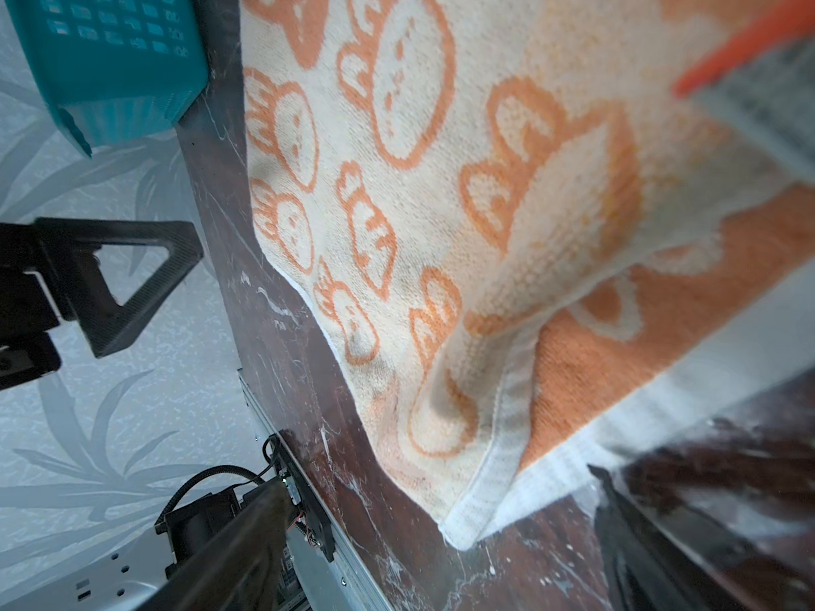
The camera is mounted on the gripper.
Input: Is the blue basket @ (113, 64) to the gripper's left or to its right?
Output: Measured against the claw, the blue basket @ (113, 64) lies left.
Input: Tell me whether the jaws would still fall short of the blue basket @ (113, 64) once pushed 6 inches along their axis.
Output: Yes.
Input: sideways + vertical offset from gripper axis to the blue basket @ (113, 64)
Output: To line the gripper up with the blue basket @ (113, 64) in its own frame, it should move 8.7 inches left and 4.8 inches up.
